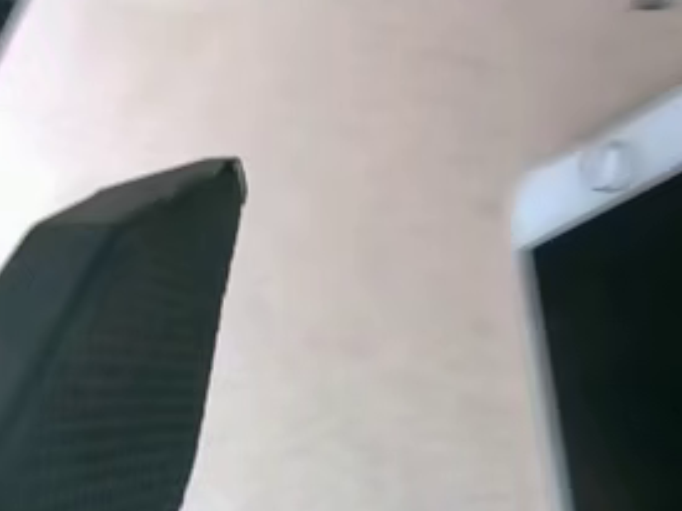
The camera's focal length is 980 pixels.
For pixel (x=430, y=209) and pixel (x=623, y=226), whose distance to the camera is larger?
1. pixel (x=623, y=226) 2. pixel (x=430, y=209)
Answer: 2. pixel (x=430, y=209)
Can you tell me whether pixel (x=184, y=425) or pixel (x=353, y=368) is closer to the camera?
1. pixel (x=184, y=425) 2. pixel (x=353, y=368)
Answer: 1. pixel (x=184, y=425)
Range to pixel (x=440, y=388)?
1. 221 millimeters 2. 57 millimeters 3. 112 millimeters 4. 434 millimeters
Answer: 1. 221 millimeters
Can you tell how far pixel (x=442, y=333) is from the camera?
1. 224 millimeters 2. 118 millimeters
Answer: 1. 224 millimeters
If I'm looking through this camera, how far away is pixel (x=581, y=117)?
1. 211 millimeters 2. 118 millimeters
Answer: 1. 211 millimeters
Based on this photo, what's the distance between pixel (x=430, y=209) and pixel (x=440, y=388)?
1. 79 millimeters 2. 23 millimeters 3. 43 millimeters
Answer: 3. 43 millimeters
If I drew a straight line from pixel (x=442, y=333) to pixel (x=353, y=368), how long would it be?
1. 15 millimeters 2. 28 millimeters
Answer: 2. 28 millimeters
